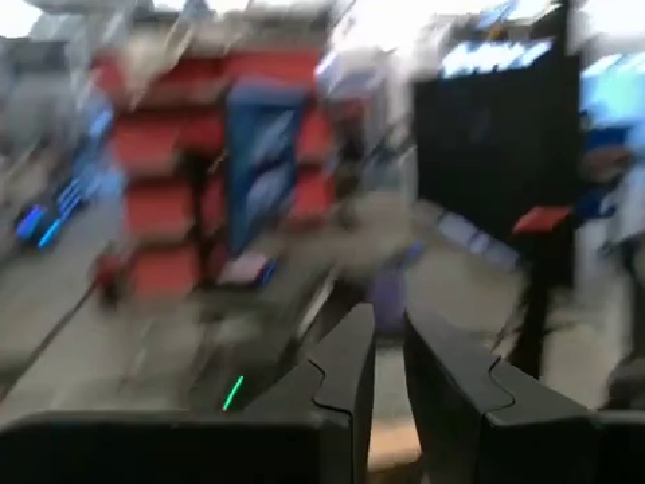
So how far away from us is the point at (2, 155) in this picture, in m?
=> Roughly 4.12 m
What depth would a depth sensor at the camera report for the point at (638, 46), in m?
=> Roughly 3.42 m
depth of the point at (350, 326)
Answer in m.
=> Roughly 0.09 m
Report the depth difference of the point at (3, 202) with respect to the point at (481, 359). Answer in m.
=> Roughly 4.09 m
How far is the point at (171, 258) from me, looking through this camera, in m?
=> Roughly 2.45 m
